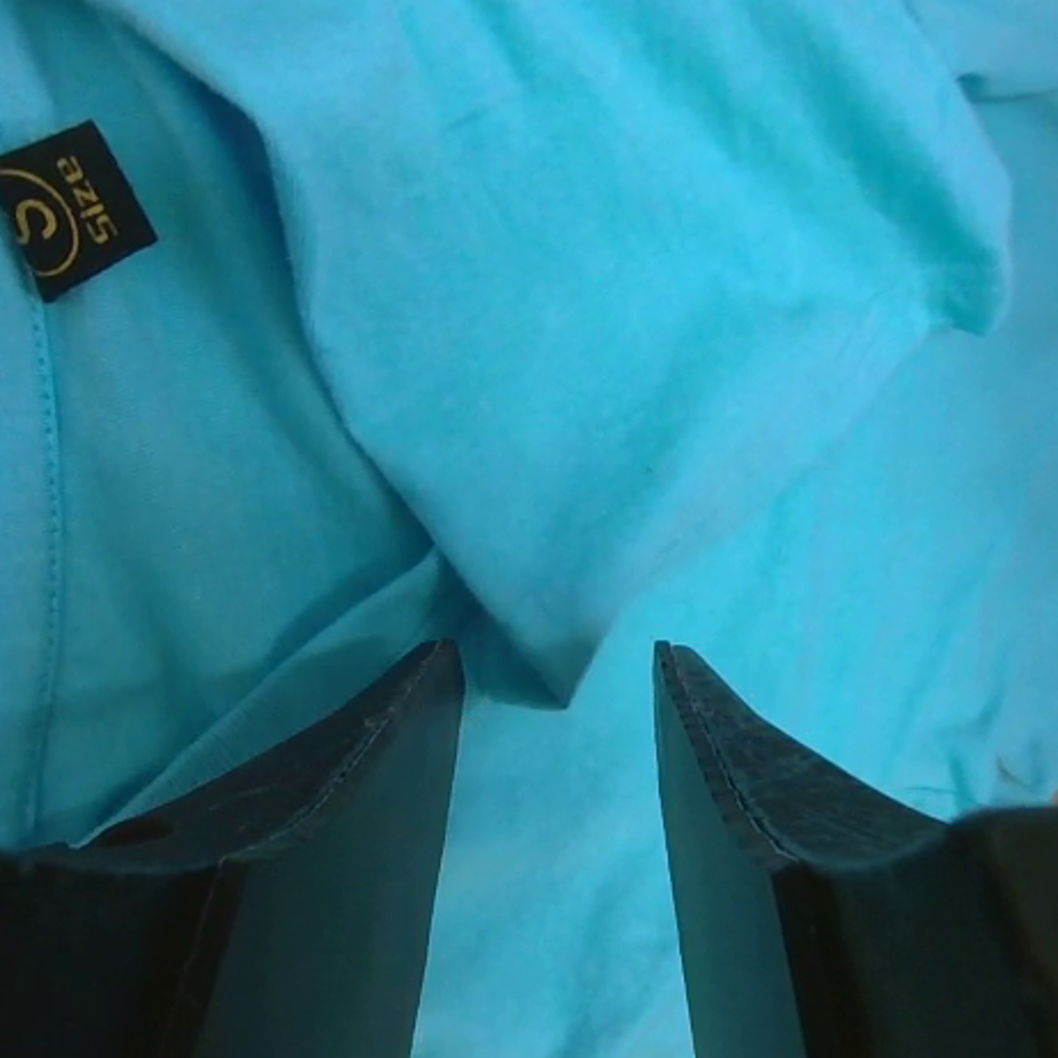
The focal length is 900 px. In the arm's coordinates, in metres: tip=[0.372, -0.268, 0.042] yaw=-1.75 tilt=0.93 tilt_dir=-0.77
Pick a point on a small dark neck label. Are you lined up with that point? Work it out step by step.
Small dark neck label: at (63, 189)
Where the gripper would land if it went straight down: (537, 654)
Offset right in the picture ≈ -0.064 m
Offset up in the picture ≈ 0.069 m
Picture right, in the arm's axes = (cos(yaw), sin(yaw)) = (cos(-1.75), sin(-1.75)) = (-0.178, -0.984)
Picture up, in the arm's axes = (-sin(yaw), cos(yaw)) = (0.984, -0.178)
Move = offset right * picture right + offset up * picture up = -0.064 * (-0.178, -0.984) + 0.069 * (0.984, -0.178) = (0.079, 0.051) m
New position = tip + move = (0.372, -0.268) + (0.079, 0.051) = (0.451, -0.217) m
Distance to move = sqrt(0.079^2 + 0.051^2) = 0.094 m
Lined up (within 0.02 m)? 0.094 >= 0.02, so no
